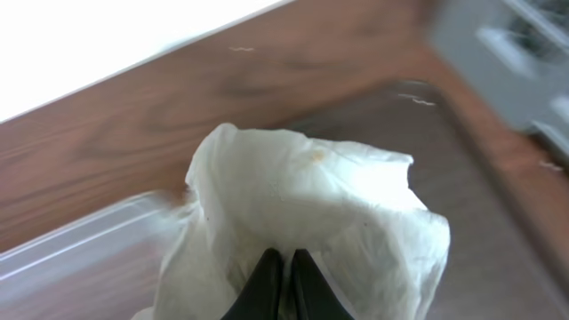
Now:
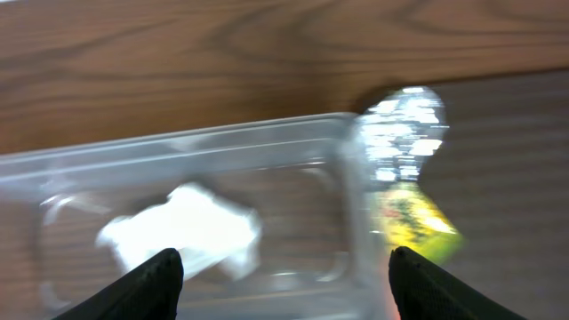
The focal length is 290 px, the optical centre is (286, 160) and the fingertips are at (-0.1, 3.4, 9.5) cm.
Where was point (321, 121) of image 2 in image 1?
[129, 204]
